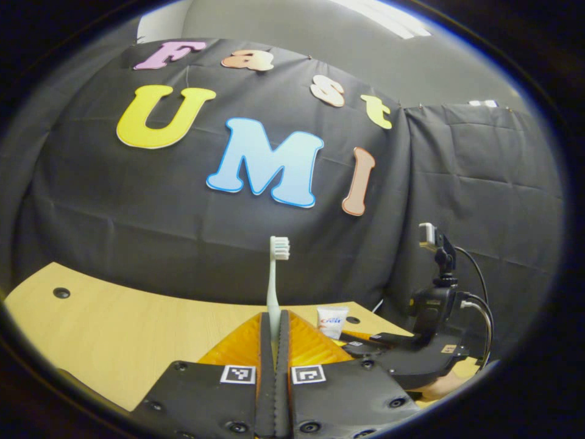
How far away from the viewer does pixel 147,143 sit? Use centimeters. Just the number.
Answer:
49.0
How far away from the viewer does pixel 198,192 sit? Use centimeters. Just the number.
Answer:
60.4
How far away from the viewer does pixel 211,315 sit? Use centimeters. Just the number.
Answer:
44.7
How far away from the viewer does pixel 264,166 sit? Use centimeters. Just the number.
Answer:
69.8
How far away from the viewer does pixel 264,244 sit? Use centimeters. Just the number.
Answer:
72.2
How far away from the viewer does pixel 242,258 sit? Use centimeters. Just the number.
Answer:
68.9
